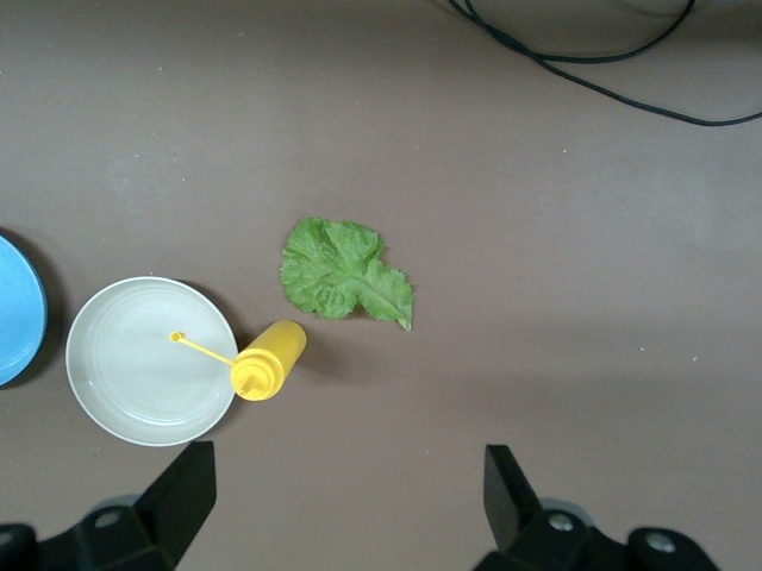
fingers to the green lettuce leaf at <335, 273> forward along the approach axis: 14.6 in.
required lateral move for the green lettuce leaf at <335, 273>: Left.
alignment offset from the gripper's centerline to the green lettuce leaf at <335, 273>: Left by 1.6 in and up by 1.3 in.
